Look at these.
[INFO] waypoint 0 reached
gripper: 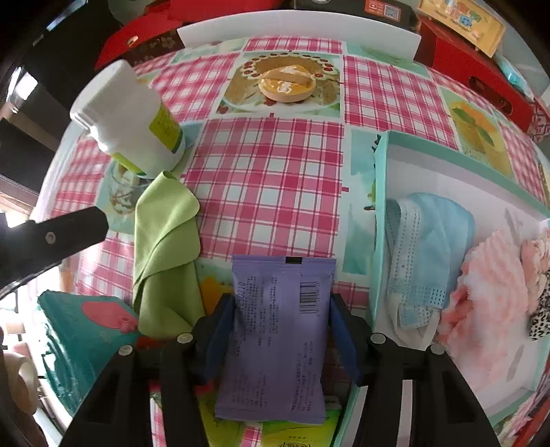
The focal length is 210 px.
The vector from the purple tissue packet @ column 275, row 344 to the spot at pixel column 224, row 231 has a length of 8.1 centimetres.
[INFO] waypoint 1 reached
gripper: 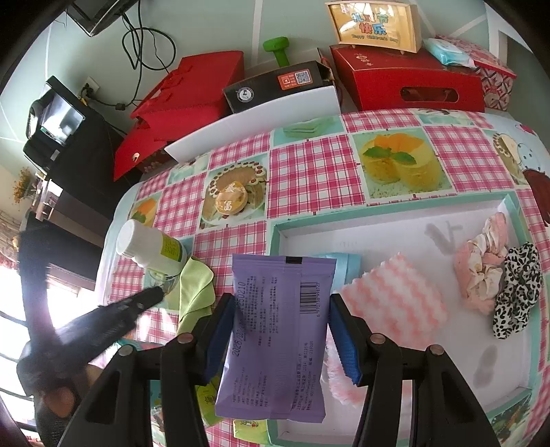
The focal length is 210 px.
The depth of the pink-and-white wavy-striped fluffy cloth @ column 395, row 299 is 14.7 centimetres.
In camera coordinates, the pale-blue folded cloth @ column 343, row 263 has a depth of 18.9 centimetres.
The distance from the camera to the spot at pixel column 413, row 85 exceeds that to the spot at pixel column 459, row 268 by 11.4 centimetres.
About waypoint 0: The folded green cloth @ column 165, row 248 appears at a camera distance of 12.3 centimetres.
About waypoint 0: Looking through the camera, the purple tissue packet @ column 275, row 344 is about 10.4 centimetres away.
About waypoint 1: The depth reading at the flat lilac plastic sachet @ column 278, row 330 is 10.8 centimetres.
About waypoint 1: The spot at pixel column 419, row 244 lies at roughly 18.4 centimetres from the camera.
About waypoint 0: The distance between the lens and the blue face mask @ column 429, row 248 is 10.6 centimetres.
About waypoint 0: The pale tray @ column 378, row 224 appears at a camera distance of 11.3 centimetres.
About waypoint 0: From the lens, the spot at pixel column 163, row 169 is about 14.9 centimetres away.
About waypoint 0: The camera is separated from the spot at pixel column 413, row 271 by 11.1 centimetres.
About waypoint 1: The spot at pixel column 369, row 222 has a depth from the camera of 21.1 centimetres.
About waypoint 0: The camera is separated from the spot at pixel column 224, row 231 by 14.2 centimetres.
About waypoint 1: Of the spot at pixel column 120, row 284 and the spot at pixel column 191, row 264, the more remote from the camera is the spot at pixel column 120, row 284.
